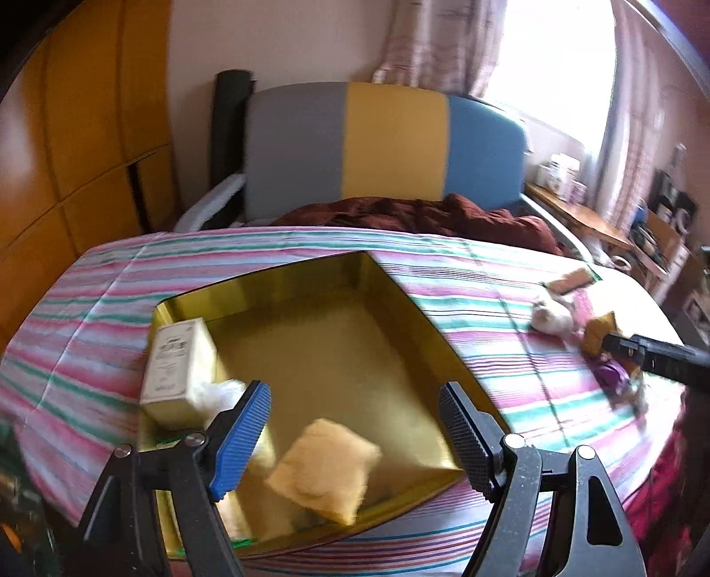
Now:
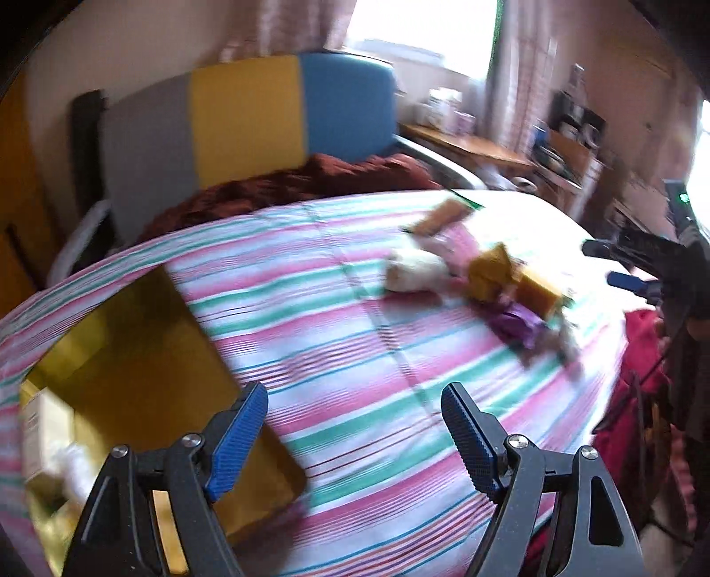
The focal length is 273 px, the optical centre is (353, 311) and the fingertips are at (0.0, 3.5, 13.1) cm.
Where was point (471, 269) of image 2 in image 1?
[588, 327]
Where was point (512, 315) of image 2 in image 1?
[611, 368]
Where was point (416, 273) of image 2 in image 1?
[556, 320]
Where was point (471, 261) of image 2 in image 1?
[588, 320]
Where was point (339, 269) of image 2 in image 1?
[498, 302]
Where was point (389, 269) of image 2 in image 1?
[538, 312]
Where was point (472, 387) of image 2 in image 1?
[580, 412]
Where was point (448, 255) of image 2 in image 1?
[573, 313]
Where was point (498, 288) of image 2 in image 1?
[601, 346]
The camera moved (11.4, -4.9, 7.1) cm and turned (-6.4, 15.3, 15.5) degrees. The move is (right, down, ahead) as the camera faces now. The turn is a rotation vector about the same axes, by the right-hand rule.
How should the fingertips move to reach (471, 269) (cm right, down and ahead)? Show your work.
Same point in image 1: (588, 327)
Lens distortion: too large to triangulate
Depth by eye ≈ 30.7 cm
Right of the camera ≈ 14.4 cm
Down from the camera ≈ -5.1 cm
Offset = (right, down, depth) - fingertips = (14.4, -5.1, 30.7) - (0.0, 3.5, 13.1) = (14.4, -8.6, 17.6) cm
If I closed now, would that point be between the fingertips? no
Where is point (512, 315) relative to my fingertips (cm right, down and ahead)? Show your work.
Same point in image 1: (611, 368)
Lens distortion: too large to triangulate
Depth by eye ≈ 27.0 cm
Right of the camera ≈ 18.0 cm
Down from the camera ≈ 0.5 cm
Offset = (right, down, depth) - fingertips = (18.0, 0.5, 27.0) - (0.0, 3.5, 13.1) = (18.0, -3.0, 13.9) cm
If I closed now, would that point be between the fingertips? no
